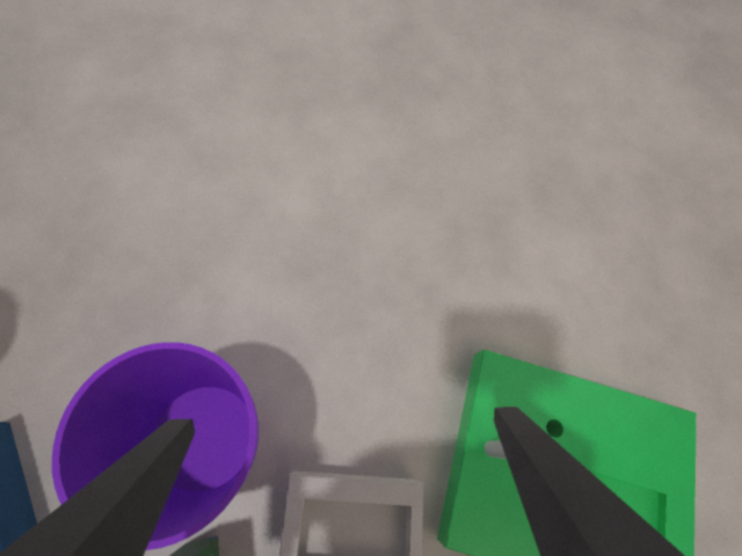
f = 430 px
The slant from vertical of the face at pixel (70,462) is 5°.
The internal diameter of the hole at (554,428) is 0.9 cm.
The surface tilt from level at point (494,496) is 0°.
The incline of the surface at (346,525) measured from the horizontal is 0°.
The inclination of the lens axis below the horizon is 70°.
